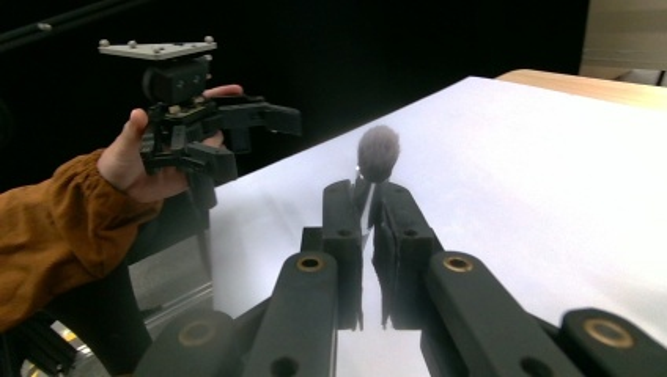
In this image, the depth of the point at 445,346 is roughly 3 inches.
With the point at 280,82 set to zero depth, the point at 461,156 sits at -23 inches.
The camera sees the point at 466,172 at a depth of 15 inches.
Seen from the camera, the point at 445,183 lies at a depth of 15 inches.
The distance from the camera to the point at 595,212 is 11 inches.
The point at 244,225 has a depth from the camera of 17 inches.
